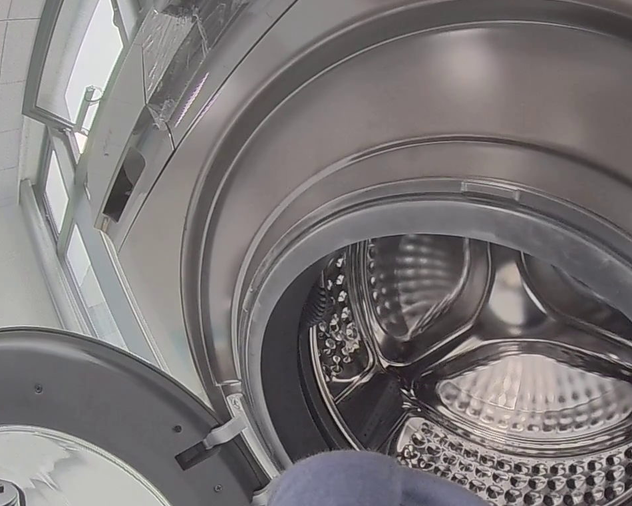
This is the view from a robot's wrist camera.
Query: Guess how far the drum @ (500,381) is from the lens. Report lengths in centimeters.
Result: 41.8 cm
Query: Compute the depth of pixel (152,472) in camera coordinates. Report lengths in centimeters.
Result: 24.9 cm
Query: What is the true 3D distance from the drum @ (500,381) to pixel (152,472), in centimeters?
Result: 44.3 cm
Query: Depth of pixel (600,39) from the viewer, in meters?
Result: 0.081 m
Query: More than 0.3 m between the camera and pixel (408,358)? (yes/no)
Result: yes
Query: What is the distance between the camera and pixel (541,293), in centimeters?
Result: 35.3 cm
